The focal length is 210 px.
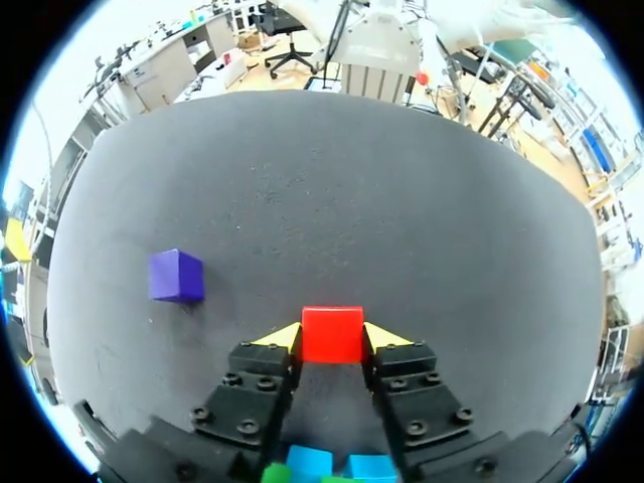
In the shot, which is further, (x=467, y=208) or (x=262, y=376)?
(x=467, y=208)

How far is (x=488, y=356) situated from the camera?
120 mm

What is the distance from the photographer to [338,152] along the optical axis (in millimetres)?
169

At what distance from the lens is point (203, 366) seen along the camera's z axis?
11.7 cm

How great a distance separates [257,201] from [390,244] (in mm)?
105

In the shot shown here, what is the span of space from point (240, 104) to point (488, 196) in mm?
289

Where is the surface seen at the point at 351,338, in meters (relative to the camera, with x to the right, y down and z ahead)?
(0.010, 0.046, 0.098)

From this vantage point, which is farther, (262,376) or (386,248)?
(386,248)

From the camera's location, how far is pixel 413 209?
0.507 feet

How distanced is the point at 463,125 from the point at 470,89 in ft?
8.337

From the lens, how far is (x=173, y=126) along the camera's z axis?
189 millimetres

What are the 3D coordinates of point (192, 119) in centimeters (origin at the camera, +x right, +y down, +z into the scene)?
(-17.7, -16.1, 19.0)

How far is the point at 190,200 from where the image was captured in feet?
0.509

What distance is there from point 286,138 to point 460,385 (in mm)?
258

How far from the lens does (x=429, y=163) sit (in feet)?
0.554

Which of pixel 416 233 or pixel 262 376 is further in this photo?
pixel 416 233

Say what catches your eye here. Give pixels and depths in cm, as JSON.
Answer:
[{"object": "red cube", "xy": [332, 329], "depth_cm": 9.9}]

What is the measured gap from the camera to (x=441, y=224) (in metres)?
0.151
